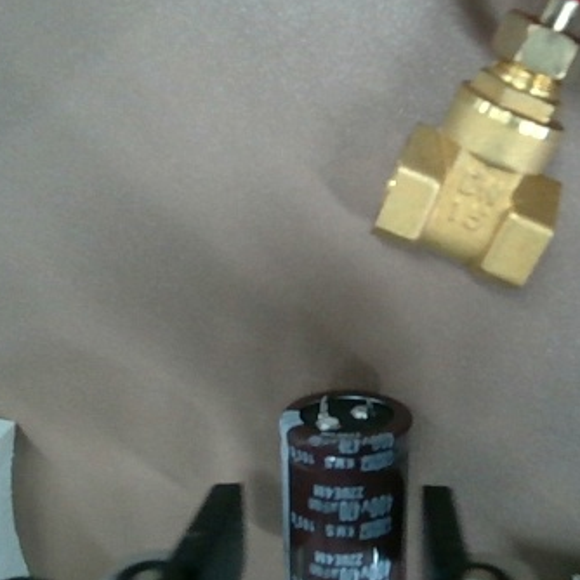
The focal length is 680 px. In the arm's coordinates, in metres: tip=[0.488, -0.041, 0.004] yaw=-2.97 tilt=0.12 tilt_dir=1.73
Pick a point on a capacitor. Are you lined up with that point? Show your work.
Capacitor: at (344, 506)
Where the gripper would land: (329, 546)
Offset right in the image ≈ 0.005 m
Offset up in the image ≈ 0.023 m
Image right, in the arm's axes = (cos(yaw), sin(yaw)) = (cos(-2.97), sin(-2.97)) = (-0.985, -0.171)
Image up, in the arm's axes = (-sin(yaw), cos(yaw)) = (0.171, -0.985)
Move = offset right × image right + offset up × image up = 0.005 × (-0.985, -0.171) + 0.023 × (0.171, -0.985) = (-0.001, -0.024) m
Target = tip + move = (0.488, -0.041) + (-0.001, -0.024) = (0.487, -0.065) m
Distance to move = √((-0.001)² + (-0.024)²) = 0.024 m
Lined up (within 0.02 m)? 0.024 ≥ 0.02, so no
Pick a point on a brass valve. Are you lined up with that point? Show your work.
Brass valve: at (480, 197)
Where the gripper would land: (329, 546)
Offset right in the image ≈ 0.033 m
Offset up in the image ≈ 0.086 m
Image right, in the arm's axes = (cos(yaw), sin(yaw)) = (cos(-2.97), sin(-2.97)) = (-0.985, -0.171)
Image up, in the arm's axes = (-sin(yaw), cos(yaw)) = (0.171, -0.985)
Move = offset right × image right + offset up × image up = 0.033 × (-0.985, -0.171) + 0.086 × (0.171, -0.985) = (-0.018, -0.090) m
Target = tip + move = (0.488, -0.041) + (-0.018, -0.090) = (0.470, -0.131) m
Distance to move = √((-0.018)² + (-0.090)²) = 0.092 m
Lined up (within 0.02 m)? 0.092 ≥ 0.02, so no
